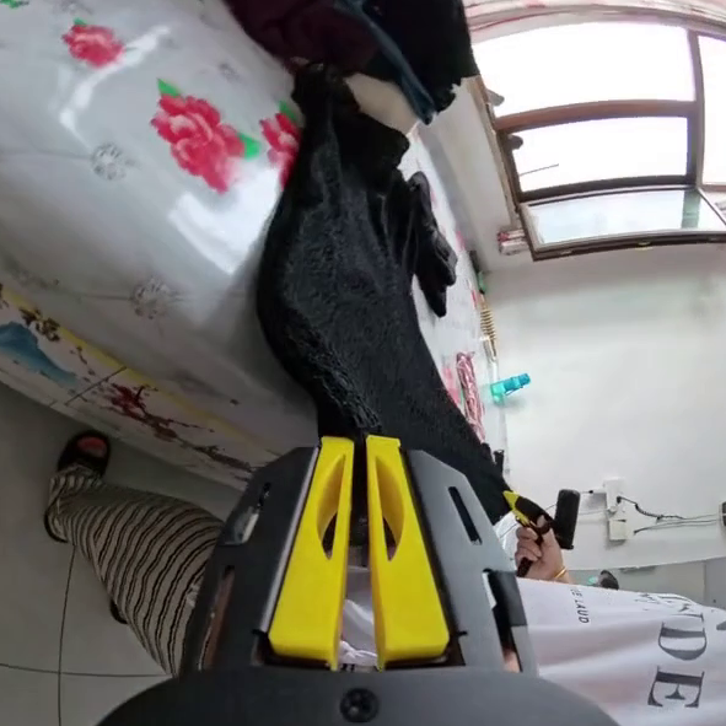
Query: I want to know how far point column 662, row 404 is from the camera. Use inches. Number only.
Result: 77.7
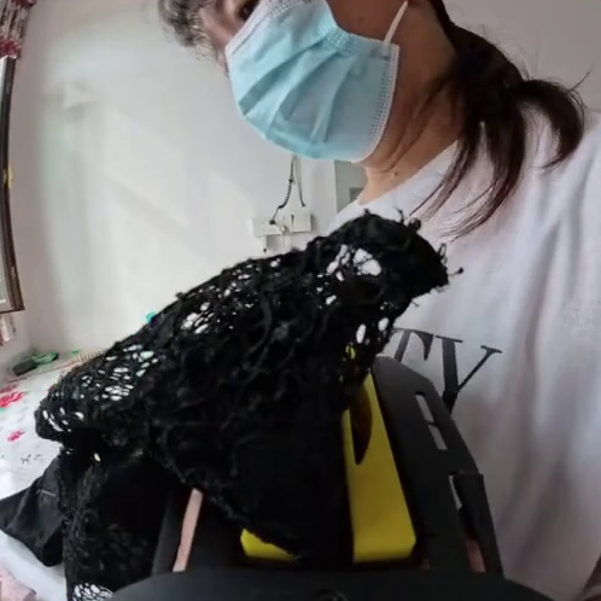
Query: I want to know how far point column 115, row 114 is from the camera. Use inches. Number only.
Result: 84.5
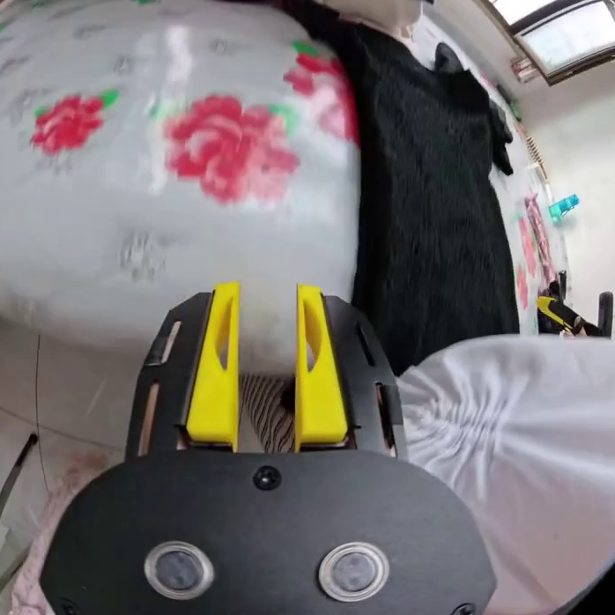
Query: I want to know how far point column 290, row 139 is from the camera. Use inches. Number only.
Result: 11.0
